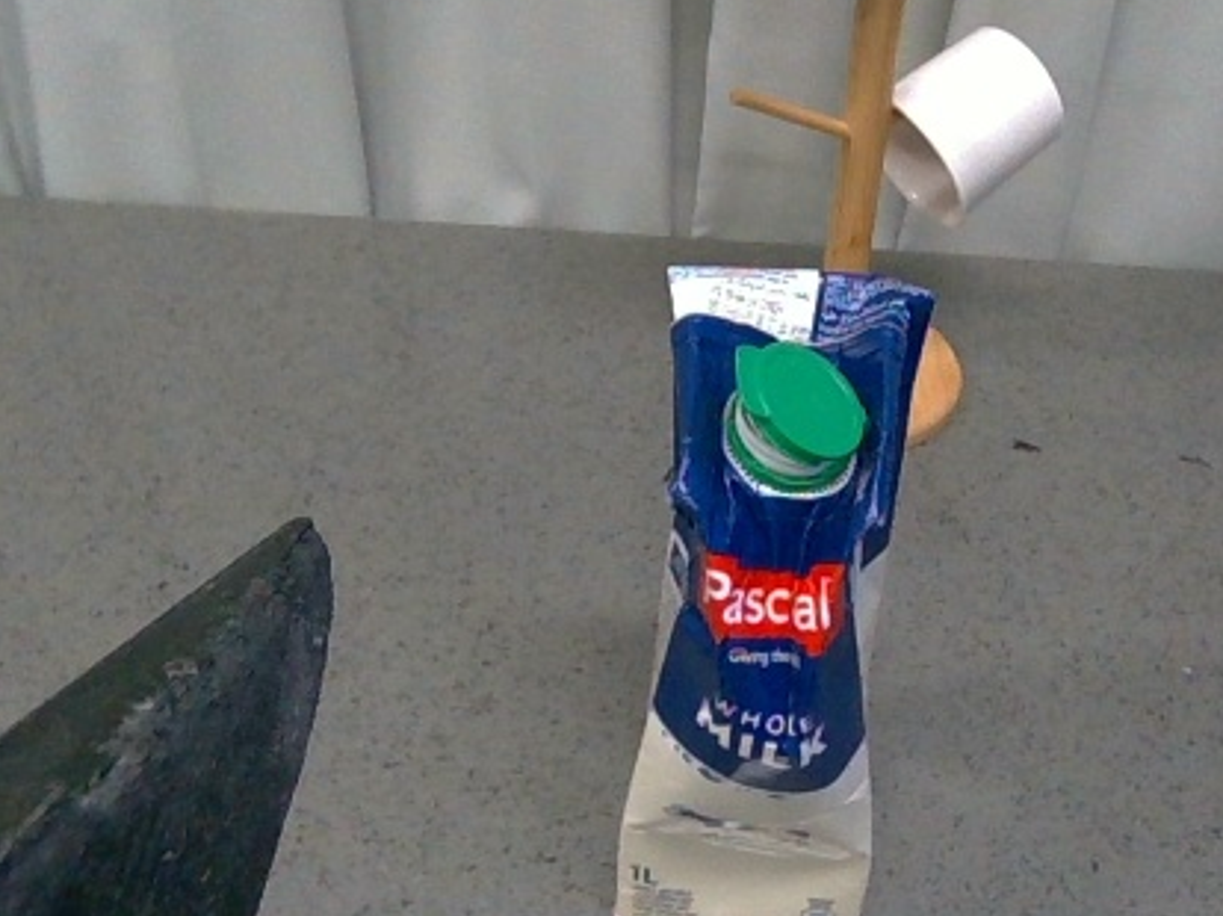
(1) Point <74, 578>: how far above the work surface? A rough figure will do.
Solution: It's 0 cm up.
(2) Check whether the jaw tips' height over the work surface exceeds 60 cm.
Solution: No.
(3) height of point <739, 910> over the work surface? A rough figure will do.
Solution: It's 2 cm up.
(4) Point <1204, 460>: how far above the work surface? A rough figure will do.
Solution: It's 0 cm up.
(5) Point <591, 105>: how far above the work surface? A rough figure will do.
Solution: Its height is 8 cm.
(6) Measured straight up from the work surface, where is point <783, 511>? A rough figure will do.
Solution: It's 17 cm up.
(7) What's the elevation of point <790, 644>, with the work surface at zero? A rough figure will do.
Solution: It's 15 cm up.
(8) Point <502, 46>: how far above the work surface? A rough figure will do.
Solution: Its height is 11 cm.
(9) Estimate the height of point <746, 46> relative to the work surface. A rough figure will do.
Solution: Its height is 13 cm.
